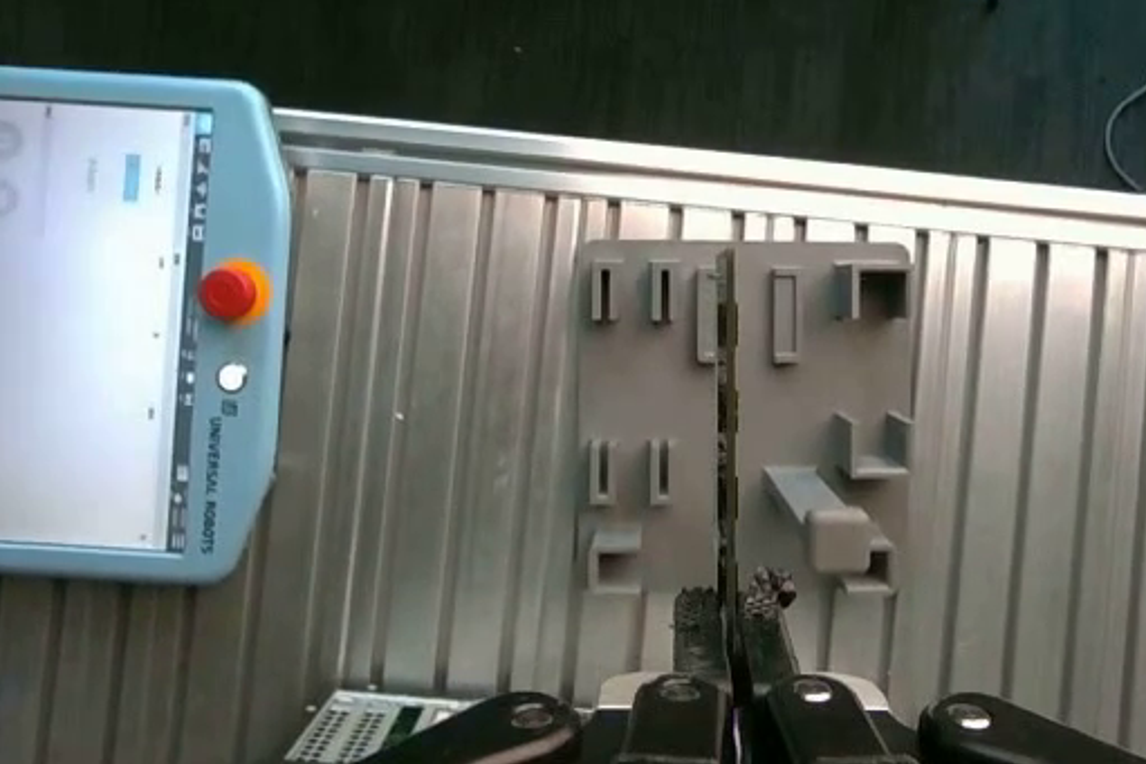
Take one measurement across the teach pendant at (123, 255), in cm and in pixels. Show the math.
Physical size ≈ 29.3 cm
Endpoints: (123, 75), (123, 579)
Size in pixels = 579 − 75 = 504 px
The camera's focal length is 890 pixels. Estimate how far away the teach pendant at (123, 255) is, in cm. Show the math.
Depth = focal length × physical size / size in pixels = 890 × 29.3 / 504 = 51.7 cm
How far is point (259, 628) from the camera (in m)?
0.545
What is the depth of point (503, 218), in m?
0.561
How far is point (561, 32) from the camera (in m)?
1.371
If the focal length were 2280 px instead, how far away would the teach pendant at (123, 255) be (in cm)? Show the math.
Depth = focal length × physical size / size in pixels = 2280 × 29.3 / 504 = 132.5 cm
